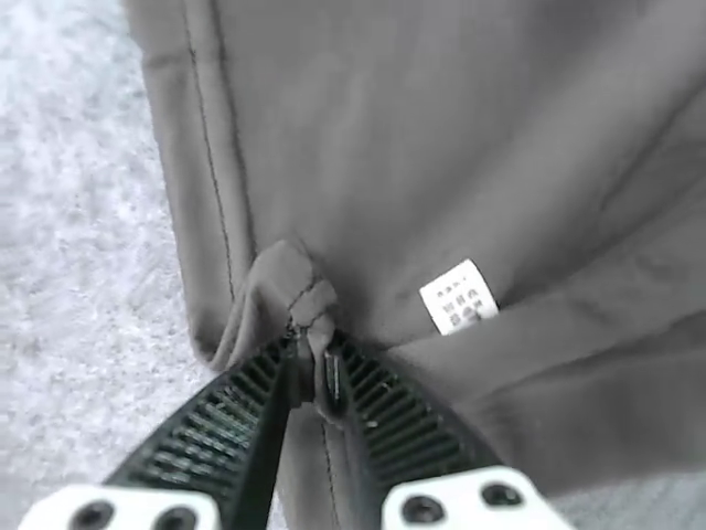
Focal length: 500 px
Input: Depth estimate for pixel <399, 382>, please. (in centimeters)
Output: 10.3 cm, roughly.
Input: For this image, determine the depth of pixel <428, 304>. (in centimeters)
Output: 12.3 cm or so.
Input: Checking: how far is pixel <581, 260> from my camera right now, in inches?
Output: Maybe 4.8 in.
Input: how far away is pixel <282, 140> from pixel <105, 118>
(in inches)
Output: Close to 1.8 in.
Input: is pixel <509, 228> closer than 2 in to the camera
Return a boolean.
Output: False
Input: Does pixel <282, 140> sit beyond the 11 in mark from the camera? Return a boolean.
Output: False
